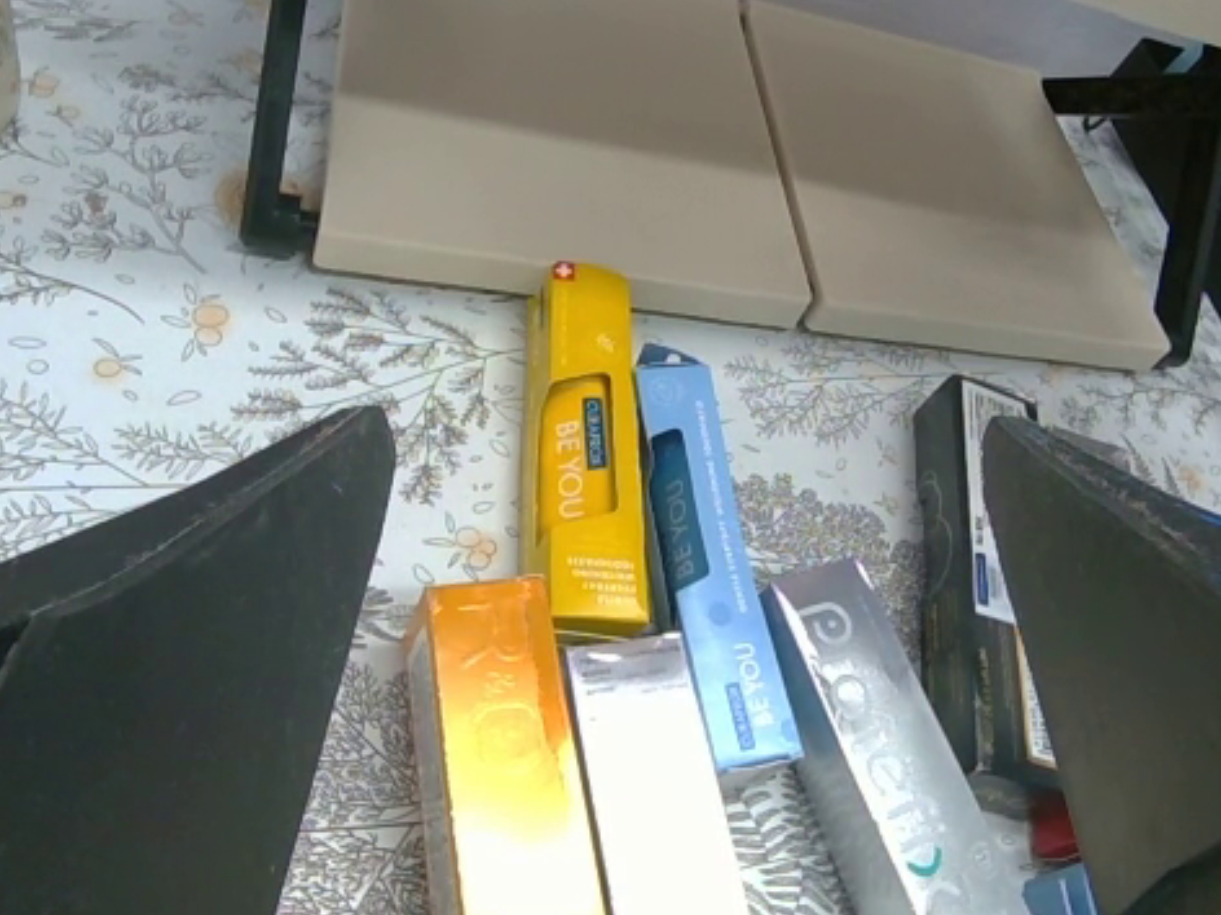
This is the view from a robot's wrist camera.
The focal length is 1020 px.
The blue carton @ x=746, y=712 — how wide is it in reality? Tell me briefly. The true width of the blue carton @ x=746, y=712 is 3 cm.
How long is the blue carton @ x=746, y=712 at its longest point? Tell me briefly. The longest side of the blue carton @ x=746, y=712 is approximately 17 cm.
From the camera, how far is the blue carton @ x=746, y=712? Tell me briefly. The blue carton @ x=746, y=712 appears at a camera distance of 35 cm.
